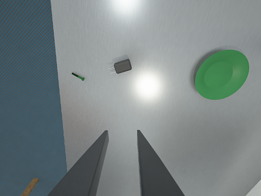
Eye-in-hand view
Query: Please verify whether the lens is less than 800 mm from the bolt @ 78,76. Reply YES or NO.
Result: YES.
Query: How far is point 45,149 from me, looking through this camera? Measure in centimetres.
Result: 163.0 cm.
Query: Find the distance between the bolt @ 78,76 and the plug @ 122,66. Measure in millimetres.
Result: 136 mm.
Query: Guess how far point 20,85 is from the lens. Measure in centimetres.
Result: 125.8 cm.
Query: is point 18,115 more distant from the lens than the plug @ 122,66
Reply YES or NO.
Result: YES.
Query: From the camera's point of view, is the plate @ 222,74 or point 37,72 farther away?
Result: Point 37,72.
